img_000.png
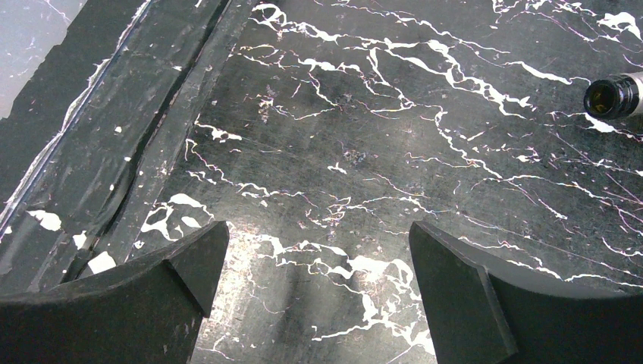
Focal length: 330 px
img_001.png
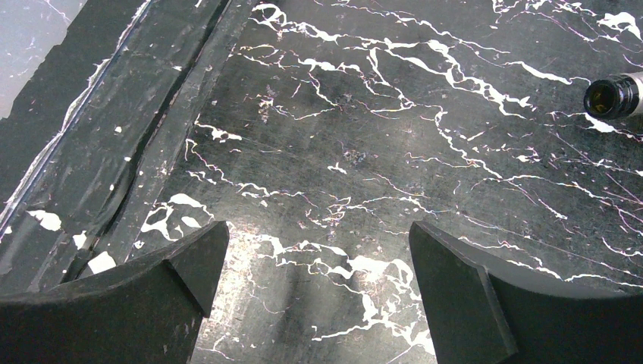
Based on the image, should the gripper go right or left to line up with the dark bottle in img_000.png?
Right.
